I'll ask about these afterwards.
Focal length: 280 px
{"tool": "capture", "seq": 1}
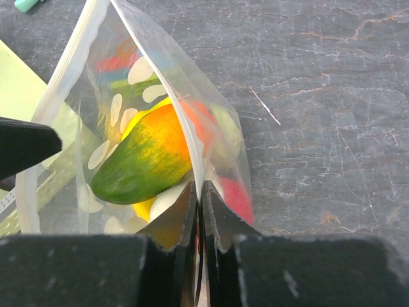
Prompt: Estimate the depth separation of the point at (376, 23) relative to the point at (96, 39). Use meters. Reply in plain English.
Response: The distance from the camera to the point at (376, 23) exceeds that to the point at (96, 39) by 0.250 meters.

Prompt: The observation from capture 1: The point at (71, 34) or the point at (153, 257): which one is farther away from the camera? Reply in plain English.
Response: Comparing the point at (71, 34) with the point at (153, 257), the object at greater depth is the point at (71, 34).

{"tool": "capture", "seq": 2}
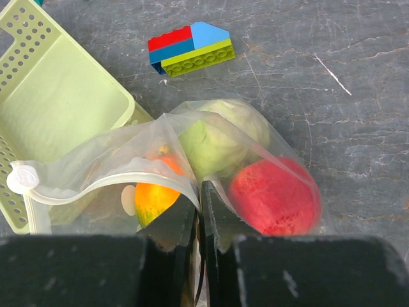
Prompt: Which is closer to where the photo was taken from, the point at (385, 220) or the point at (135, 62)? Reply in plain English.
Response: Between the point at (385, 220) and the point at (135, 62), the one that comes first in depth is the point at (385, 220).

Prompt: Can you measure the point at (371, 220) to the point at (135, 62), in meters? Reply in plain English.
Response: The straight-line distance between the point at (371, 220) and the point at (135, 62) is 0.373 meters.

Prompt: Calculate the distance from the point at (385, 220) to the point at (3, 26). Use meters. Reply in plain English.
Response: Between the point at (385, 220) and the point at (3, 26), the distance is 0.572 meters.

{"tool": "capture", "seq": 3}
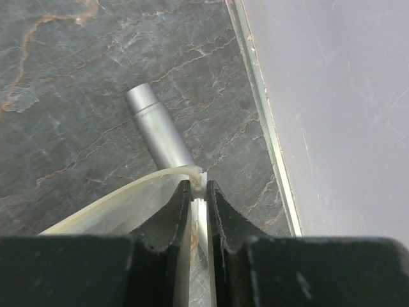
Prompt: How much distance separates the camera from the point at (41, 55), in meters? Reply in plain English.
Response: From where the picture was taken, the point at (41, 55) is about 0.229 meters away.

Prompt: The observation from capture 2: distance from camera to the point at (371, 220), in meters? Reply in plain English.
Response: Measured from the camera, the point at (371, 220) is 0.291 meters away.

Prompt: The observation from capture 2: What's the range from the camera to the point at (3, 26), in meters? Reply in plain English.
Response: The camera sees the point at (3, 26) at a depth of 0.412 meters.

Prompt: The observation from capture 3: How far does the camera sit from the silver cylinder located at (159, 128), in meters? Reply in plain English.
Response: In camera coordinates, the silver cylinder located at (159, 128) has a depth of 0.243 meters.

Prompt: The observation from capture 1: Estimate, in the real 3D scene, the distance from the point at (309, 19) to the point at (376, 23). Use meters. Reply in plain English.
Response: From the point at (309, 19) to the point at (376, 23) it is 0.095 meters.

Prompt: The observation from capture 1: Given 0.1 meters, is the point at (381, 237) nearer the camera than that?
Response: no

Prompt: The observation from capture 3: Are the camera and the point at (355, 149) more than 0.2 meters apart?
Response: yes

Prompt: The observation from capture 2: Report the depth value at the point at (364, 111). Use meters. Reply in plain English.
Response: The image puts the point at (364, 111) at a depth of 0.314 meters.

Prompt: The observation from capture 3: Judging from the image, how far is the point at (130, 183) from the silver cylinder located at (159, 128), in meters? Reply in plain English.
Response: The point at (130, 183) and the silver cylinder located at (159, 128) sit about 0.058 meters from each other.

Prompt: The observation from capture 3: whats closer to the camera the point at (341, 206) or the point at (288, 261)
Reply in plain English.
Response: Of the point at (341, 206) and the point at (288, 261), the one in front from the camera's view is the point at (288, 261).

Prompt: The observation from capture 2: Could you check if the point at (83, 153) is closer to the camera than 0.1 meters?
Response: no

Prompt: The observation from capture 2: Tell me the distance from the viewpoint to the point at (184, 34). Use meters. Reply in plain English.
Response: The camera is separated from the point at (184, 34) by 0.365 meters.

